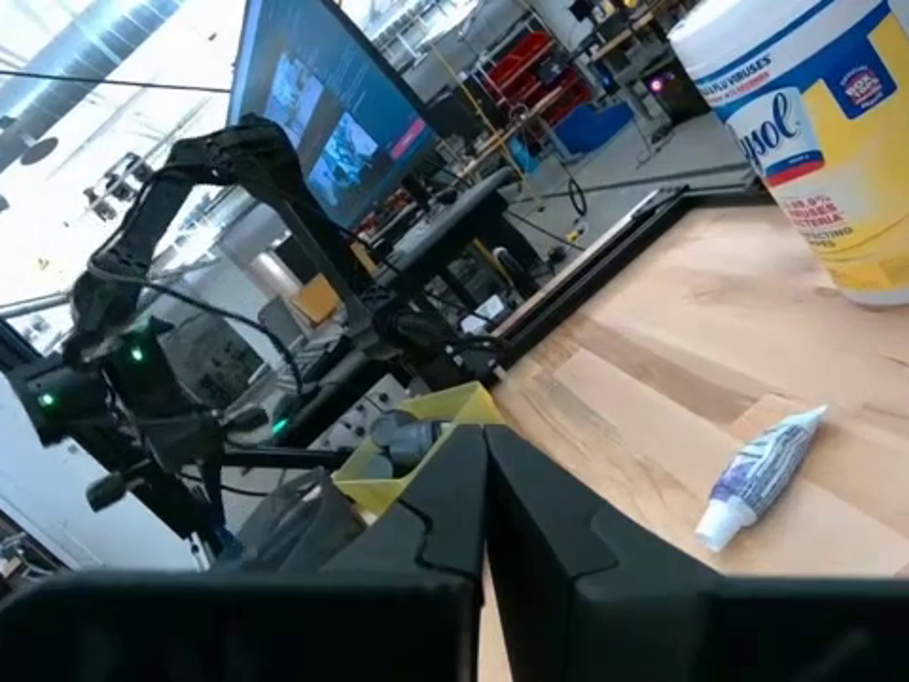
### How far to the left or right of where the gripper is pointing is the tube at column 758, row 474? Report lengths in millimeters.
165 to the right

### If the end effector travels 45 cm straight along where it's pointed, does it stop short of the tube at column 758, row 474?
nope

